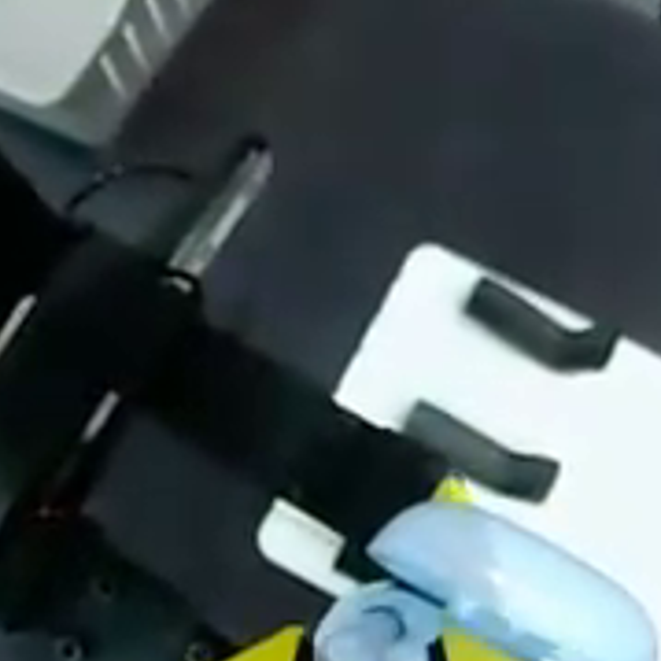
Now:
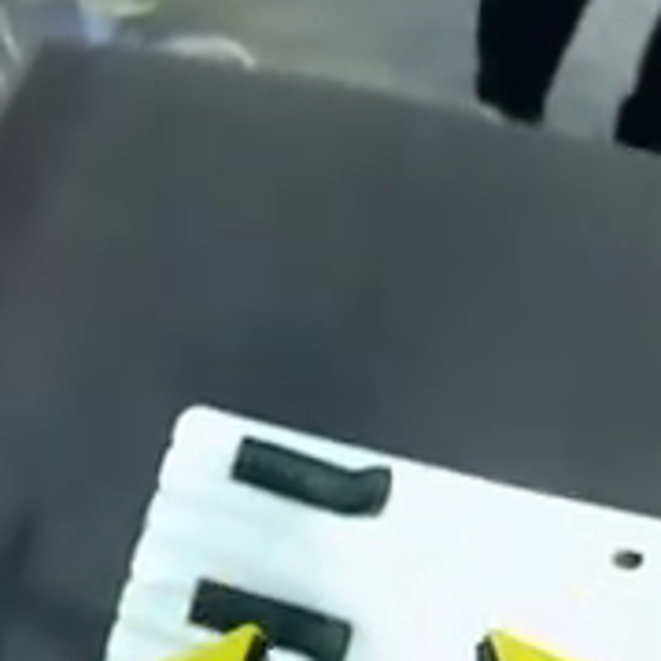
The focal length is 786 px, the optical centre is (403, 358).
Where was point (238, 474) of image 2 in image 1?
[470, 309]
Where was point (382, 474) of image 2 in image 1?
[603, 338]
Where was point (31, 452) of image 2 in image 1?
[251, 258]
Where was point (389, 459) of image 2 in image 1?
[599, 329]
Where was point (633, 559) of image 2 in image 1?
out of view
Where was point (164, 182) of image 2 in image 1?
[418, 39]
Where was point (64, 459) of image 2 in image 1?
[285, 271]
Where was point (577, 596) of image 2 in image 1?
out of view
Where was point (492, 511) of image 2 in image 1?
out of view
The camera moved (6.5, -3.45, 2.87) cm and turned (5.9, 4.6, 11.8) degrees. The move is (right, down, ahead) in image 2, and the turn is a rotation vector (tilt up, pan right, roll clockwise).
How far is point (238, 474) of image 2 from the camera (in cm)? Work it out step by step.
Match in image 1: (470, 309)
Lens distortion: small
Without the rotation = (470, 309) rotated by (-5.9, -4.6, -11.8) degrees = (404, 383)
Parallax in x = 404 - 238 = 166 px
Pixels from centre = 404 - 403 = 1 px
Depth = (focal length * move right - pixels from centre * move ahead) / parallax = (786 * 6.5 - 1 * 2.87) / 166 = (5109 - 2.87) / 166 = 5106.13 / 166 = 30.8 cm
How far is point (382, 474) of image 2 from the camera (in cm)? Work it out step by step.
Match in image 1: (603, 338)
Lens distortion: small
Without the rotation = (603, 338) rotated by (-5.9, -4.6, -11.8) degrees = (538, 385)
Parallax in x = 538 - 382 = 156 px
Pixels from centre = 538 - 403 = 135 px
Depth = (focal length * move right - pixels from centre * move ahead) / parallax = (786 * 6.5 - 135 * 2.87) / 156 = (5109 - 387.45) / 156 = 4721.55 / 156 = 30.3 cm
